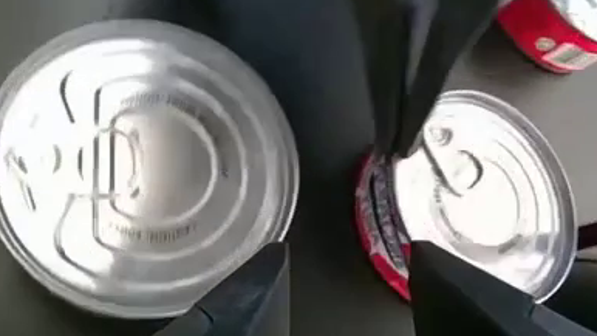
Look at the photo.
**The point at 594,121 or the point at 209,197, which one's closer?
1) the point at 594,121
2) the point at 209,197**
2) the point at 209,197

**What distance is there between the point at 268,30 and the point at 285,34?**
0.008 meters

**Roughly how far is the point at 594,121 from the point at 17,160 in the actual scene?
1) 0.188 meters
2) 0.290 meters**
2) 0.290 meters

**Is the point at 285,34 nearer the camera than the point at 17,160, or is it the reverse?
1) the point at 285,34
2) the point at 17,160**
2) the point at 17,160

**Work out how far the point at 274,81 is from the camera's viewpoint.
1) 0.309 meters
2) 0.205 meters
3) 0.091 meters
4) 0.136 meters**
2) 0.205 meters

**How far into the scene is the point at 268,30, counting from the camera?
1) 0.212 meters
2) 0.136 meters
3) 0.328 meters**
1) 0.212 meters

